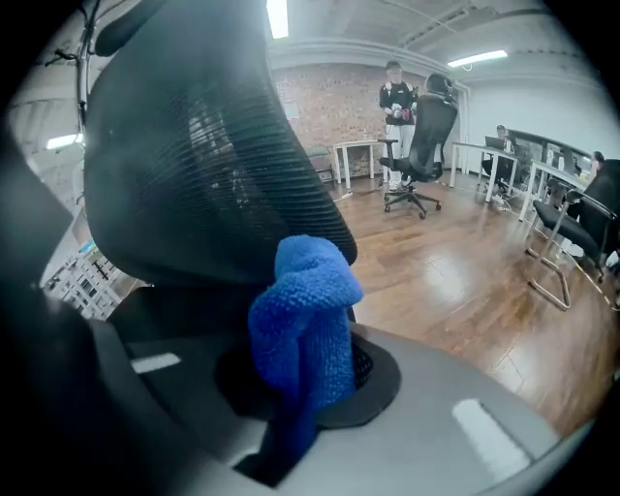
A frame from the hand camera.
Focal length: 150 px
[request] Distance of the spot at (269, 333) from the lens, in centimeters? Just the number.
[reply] 5.6
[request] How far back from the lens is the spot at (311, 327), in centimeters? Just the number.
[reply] 6.0
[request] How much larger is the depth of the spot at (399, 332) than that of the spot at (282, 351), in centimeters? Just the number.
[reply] 52.2
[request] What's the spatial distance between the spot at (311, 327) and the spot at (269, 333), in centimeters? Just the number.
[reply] 1.8
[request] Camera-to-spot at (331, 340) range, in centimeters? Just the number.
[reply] 5.9
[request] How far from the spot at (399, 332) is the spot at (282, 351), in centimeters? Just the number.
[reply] 77.1
